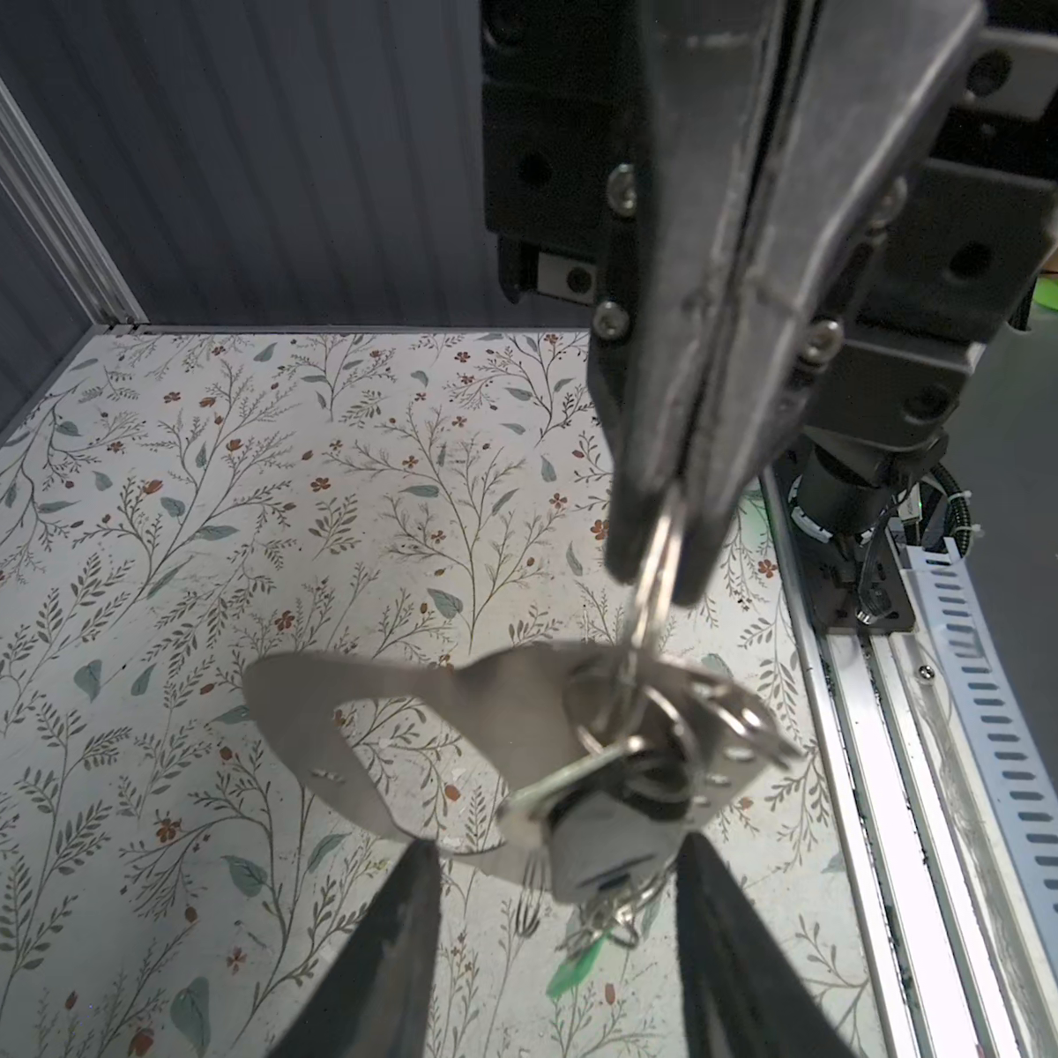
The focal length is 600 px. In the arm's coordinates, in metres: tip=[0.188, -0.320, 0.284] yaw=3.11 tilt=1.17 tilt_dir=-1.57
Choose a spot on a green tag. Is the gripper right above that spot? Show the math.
Green tag: at (575, 969)
Where the gripper would land: (548, 873)
Offset right in the picture ~ -0.005 m (as if seen from straight overhead; perspective puts the point's pixel right of the landing spot)
Offset up in the picture ~ 0.013 m (as if seen from straight overhead; perspective puts the point's pixel below the landing spot)
Picture right, in the arm's axes = (cos(yaw), sin(yaw)) = (cos(3.11), sin(3.11)) = (-1.000, 0.032)
Picture up, in the arm's axes = (-sin(yaw), cos(yaw)) = (-0.032, -1.000)
Move = offset right * picture right + offset up * picture up = -0.005 * (-1.000, 0.032) + 0.013 * (-0.032, -1.000) = (0.005, -0.013) m
New position = tip + move = (0.188, -0.320) + (0.005, -0.013) = (0.193, -0.333) m
Distance to move = sqrt(0.005**2 + (-0.013)**2) = 0.014 m
Lined up (within 0.02 m)? 0.014 < 0.02, so yes
